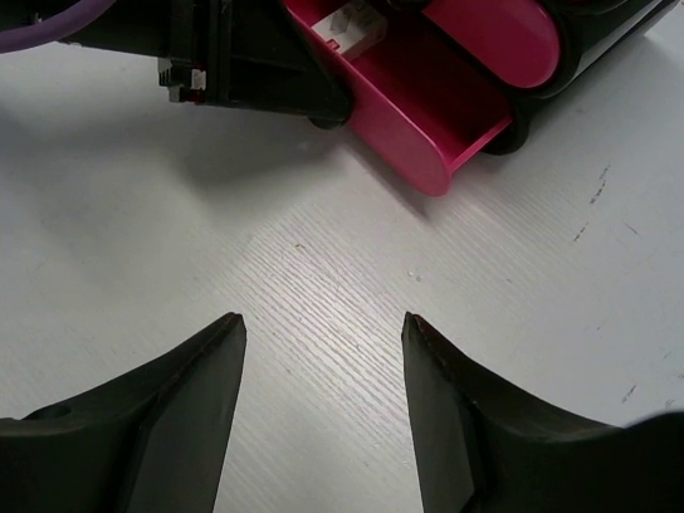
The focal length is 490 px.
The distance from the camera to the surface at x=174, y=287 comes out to 12 inches.
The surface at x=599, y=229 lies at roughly 13 inches from the camera.
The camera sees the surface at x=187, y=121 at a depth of 13 inches.
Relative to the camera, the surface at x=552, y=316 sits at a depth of 12 inches.
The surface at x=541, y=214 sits 13 inches from the camera.
